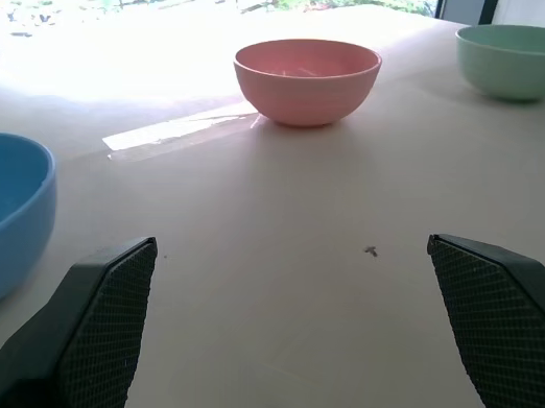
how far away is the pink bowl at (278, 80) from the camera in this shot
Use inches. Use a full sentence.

Along the camera's viewing axis, the pink bowl at (278, 80) is 12.9 inches out.

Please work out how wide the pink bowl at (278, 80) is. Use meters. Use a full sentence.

To grasp the pink bowl at (278, 80), the gripper must open about 0.111 meters.

